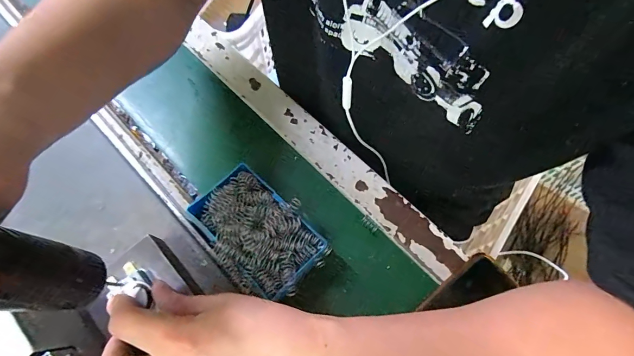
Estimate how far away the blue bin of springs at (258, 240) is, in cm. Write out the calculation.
Edges: (211, 189), (294, 292)
True size ≈ 11.9 cm
Apparent size = √((294 - 211)² + (292 - 189)²) = 132 px
Focal length ≈ 360 px
Depth = focal length × true size / apparent size = 360 × 11.9 / 132 = 32.5 cm
